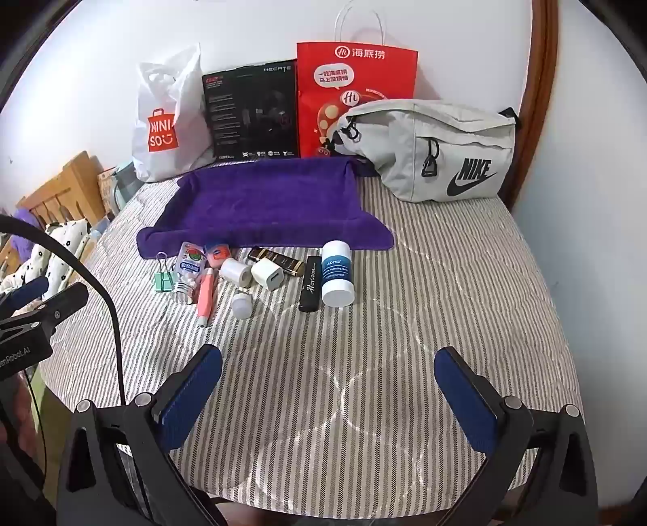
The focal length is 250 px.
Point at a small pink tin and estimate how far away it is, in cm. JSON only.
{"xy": [217, 253], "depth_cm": 31.0}
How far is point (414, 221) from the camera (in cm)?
38.9
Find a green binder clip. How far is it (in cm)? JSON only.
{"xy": [163, 278], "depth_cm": 29.2}
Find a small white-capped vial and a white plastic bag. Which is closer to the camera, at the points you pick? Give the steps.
Small white-capped vial: pixel (242, 305), depth ≈ 26.4 cm
White plastic bag: pixel (169, 116), depth ≈ 37.0 cm
Depths: 26.4 < 37.0
Answer: small white-capped vial
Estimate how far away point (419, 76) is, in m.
0.409
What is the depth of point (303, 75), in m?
0.359
